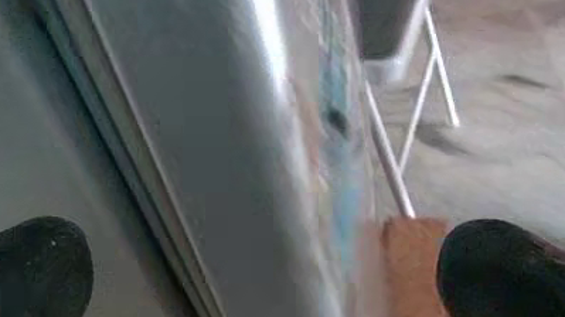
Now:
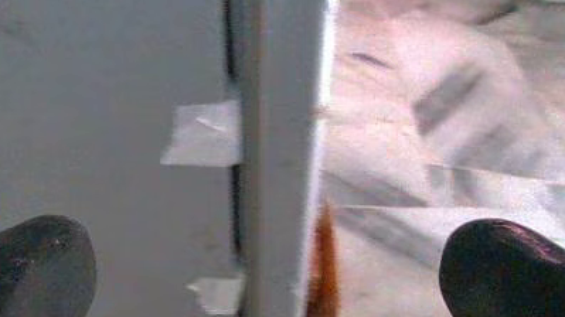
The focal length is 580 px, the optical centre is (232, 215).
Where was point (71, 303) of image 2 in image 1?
on the gripper
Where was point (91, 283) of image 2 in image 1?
on the gripper
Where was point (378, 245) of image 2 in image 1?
hidden
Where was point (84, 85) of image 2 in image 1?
out of view
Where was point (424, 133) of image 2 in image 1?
out of view
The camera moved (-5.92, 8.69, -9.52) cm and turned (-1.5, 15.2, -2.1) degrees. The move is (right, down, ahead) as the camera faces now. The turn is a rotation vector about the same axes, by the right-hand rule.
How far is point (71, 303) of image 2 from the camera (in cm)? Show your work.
In image 1: it moves with the camera, so can't triangulate
Depth by eye ≈ 9.5 cm
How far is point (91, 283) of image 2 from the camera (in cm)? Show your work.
In image 1: it moves with the camera, so can't triangulate
Depth by eye ≈ 10.6 cm
